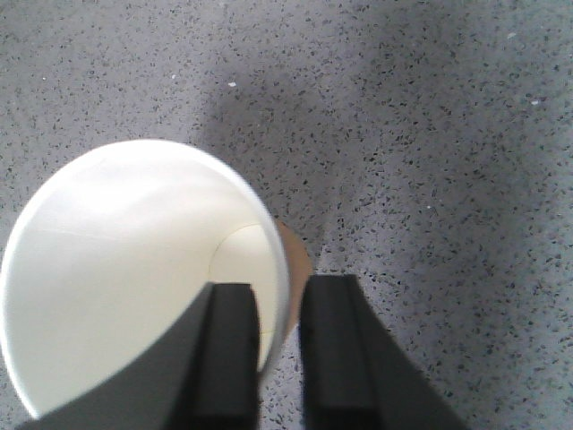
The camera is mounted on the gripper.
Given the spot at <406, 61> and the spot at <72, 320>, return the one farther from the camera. spot at <406, 61>
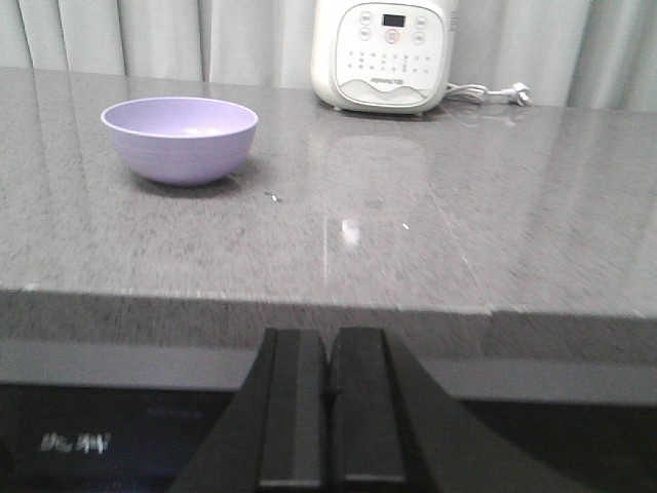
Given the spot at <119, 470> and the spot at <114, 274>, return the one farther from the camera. spot at <119, 470>
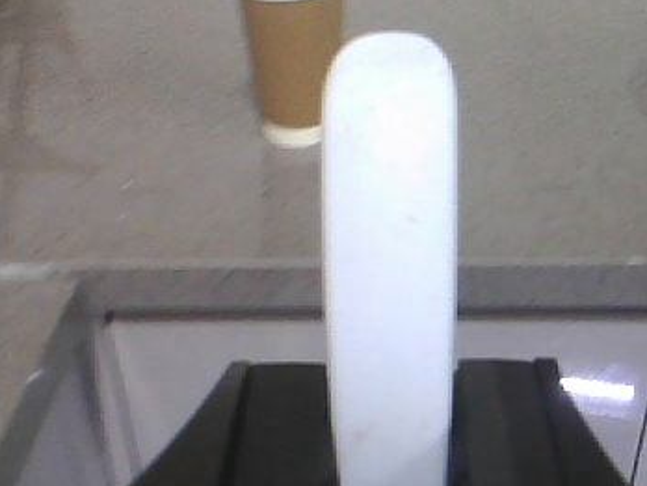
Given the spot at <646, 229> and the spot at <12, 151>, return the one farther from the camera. spot at <12, 151>
